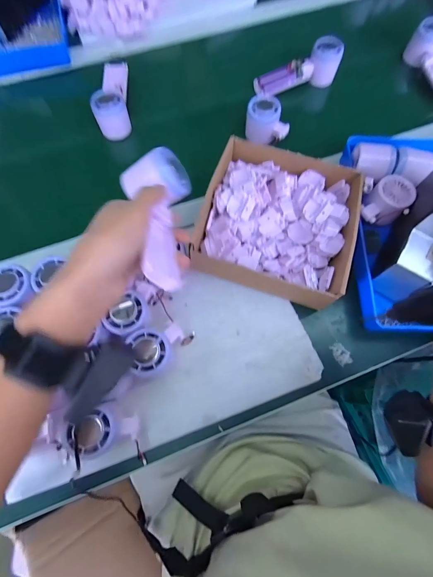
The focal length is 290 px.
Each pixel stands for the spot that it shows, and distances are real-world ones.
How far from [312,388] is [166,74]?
86.9 centimetres

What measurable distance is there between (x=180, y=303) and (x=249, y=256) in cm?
11.8

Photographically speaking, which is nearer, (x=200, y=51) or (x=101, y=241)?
(x=101, y=241)

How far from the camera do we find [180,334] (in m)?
0.37

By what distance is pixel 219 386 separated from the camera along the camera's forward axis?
38.2 cm

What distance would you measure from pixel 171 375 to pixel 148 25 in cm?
71.4

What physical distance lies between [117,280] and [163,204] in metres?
0.11

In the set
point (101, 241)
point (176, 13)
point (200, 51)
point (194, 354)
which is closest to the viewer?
point (101, 241)

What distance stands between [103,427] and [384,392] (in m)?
0.45

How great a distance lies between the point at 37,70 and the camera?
0.57 meters

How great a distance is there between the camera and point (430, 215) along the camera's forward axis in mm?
331

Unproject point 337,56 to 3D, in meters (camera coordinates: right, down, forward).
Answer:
(0.223, -0.426, 0.526)

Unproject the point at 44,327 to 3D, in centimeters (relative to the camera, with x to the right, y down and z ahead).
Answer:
(-12.0, 2.7, 19.9)

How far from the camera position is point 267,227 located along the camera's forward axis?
41.8cm

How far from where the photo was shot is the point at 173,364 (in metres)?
0.39

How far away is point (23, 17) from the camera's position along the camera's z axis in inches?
23.61

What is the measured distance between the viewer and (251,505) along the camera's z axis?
1.053 feet

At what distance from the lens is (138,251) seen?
24.8cm

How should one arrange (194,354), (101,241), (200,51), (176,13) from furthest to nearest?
(200,51)
(176,13)
(194,354)
(101,241)

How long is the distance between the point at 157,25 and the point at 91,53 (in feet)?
0.51

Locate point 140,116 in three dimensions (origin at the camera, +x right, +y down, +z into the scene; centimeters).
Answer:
(-21.2, -48.0, 80.0)

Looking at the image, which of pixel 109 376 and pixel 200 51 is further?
pixel 200 51

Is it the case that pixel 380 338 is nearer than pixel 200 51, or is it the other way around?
pixel 380 338
